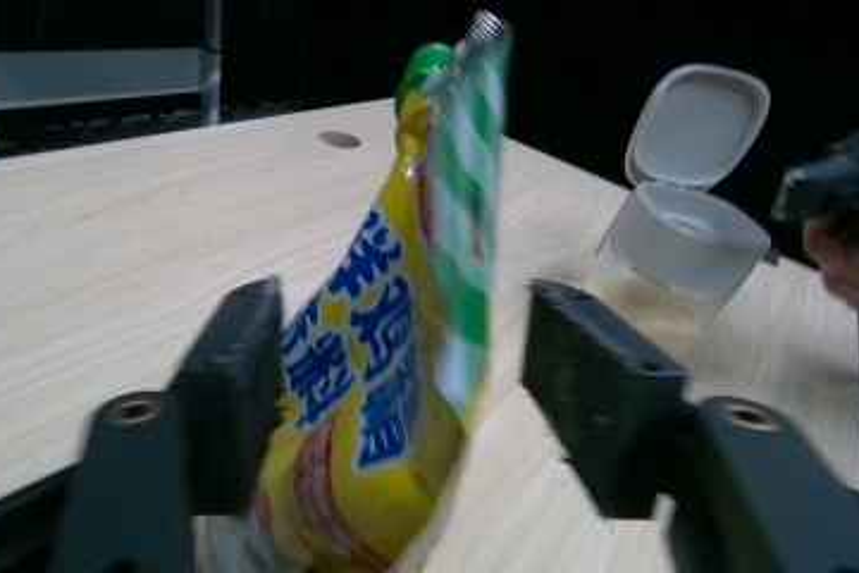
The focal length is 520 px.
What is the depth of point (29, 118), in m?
1.90
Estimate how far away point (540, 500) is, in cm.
25.6
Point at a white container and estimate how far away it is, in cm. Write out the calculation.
Location: (681, 249)
Opposite edges: (634, 192), (764, 232)
Apparent size = sqrt((764 - 634)^2 + (232 - 192)^2) = 136 px
Real size: about 8.3 cm
Depth = focal length * real size / apparent size = 520 * 8.3 / 136 = 31.7 cm
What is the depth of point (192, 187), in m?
0.44
